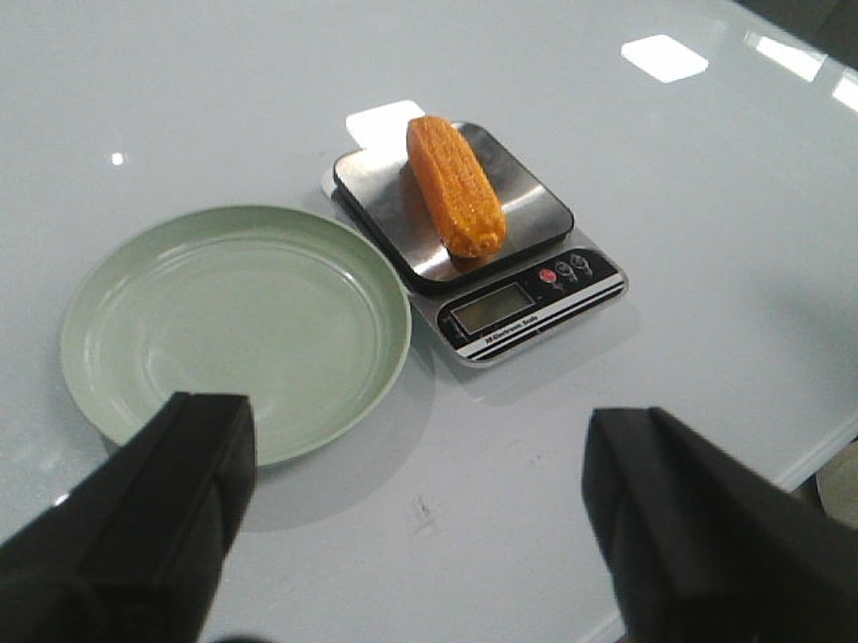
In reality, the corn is 4 cm wide.
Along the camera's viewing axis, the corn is 41 cm out.
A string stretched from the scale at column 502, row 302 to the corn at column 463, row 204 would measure 7 cm.
